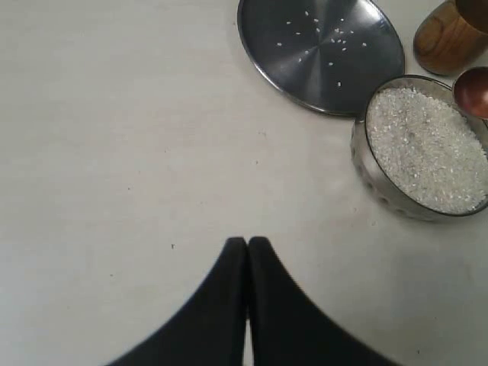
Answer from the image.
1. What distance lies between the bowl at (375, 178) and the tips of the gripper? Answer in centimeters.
Close to 23.1 centimeters.
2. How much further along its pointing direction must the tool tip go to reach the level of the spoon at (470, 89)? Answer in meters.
About 0.237 meters, forward only.
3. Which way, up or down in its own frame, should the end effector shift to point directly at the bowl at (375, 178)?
The gripper should go down.
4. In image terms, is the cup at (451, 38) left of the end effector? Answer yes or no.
no
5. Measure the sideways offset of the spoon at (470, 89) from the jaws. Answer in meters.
Roughly 0.199 meters to the right.
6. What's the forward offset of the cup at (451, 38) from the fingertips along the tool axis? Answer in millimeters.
330 millimeters forward.
